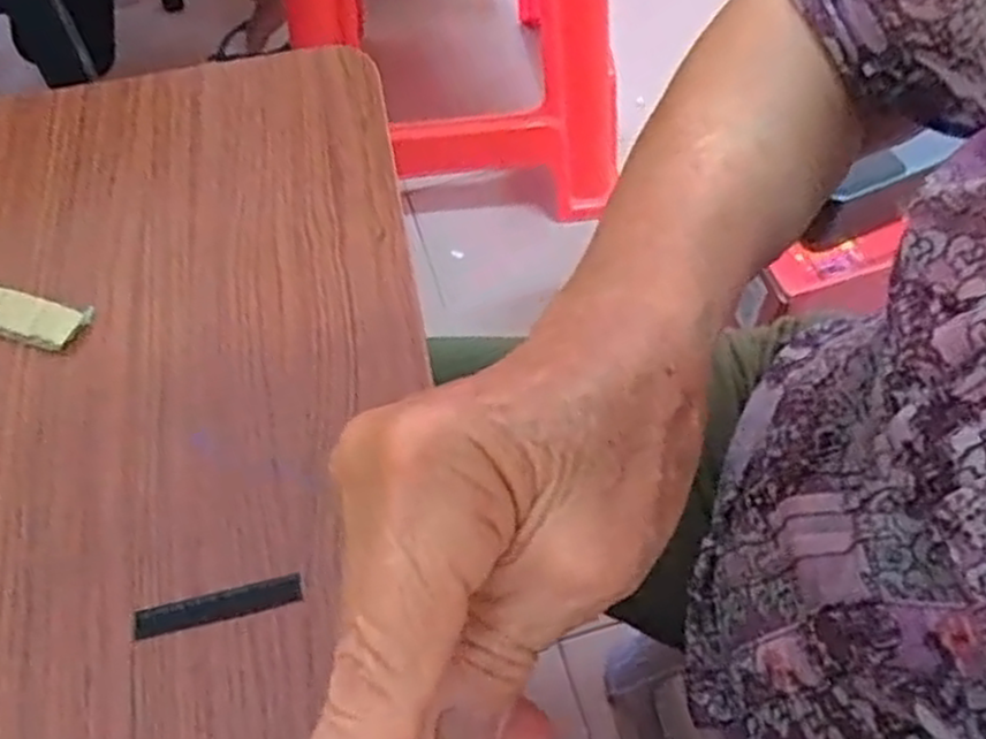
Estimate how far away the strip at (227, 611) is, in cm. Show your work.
Edge pixels: (134, 627), (302, 587)
True size ≈ 5.7 cm
Size in the image = √((302 − 134)² + (627 − 587)²) = 173 px
Focal length ≈ 870 px
Depth = focal length × true size ÷ size in the image = 870 × 5.7 ÷ 173 = 28.7 cm
